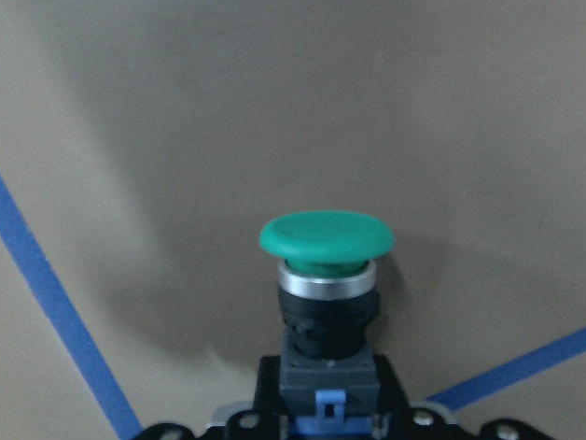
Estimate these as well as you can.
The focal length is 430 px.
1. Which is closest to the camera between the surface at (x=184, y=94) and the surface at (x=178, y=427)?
The surface at (x=178, y=427).
